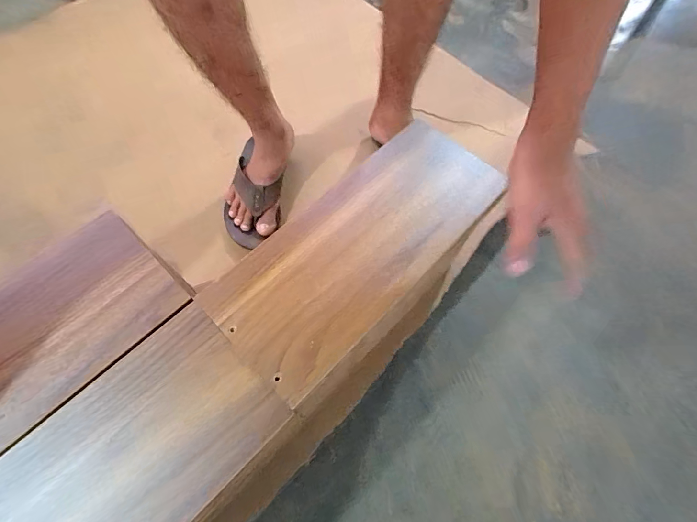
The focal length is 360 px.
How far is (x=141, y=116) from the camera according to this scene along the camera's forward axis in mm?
955

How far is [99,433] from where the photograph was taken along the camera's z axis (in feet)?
0.977

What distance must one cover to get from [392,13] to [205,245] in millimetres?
689

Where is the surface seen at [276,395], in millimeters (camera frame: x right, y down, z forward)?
(-63, 120, 317)

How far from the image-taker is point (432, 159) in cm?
43.2

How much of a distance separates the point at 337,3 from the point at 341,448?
124.1 centimetres

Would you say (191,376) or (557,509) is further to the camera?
(557,509)

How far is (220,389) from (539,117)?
35.8 cm

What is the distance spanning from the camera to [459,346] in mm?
738

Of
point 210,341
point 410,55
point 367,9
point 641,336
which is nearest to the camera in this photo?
point 210,341

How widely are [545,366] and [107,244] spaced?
2.524 feet

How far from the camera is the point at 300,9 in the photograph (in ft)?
3.763

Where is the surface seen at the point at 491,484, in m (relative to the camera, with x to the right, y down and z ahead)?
(0.251, 0.393, 0.627)

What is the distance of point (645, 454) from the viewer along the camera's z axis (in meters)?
0.660

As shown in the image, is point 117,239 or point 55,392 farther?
point 117,239

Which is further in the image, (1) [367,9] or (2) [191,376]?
(1) [367,9]

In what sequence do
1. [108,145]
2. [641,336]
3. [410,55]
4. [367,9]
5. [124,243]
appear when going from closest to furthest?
[124,243] < [410,55] < [641,336] < [108,145] < [367,9]

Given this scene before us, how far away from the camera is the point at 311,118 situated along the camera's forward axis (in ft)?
4.129

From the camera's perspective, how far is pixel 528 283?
80.1cm

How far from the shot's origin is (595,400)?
0.697m

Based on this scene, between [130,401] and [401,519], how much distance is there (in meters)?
0.507

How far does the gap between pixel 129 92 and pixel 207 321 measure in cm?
90.6

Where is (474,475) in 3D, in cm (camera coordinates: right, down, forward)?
(22.3, 38.1, 63.3)
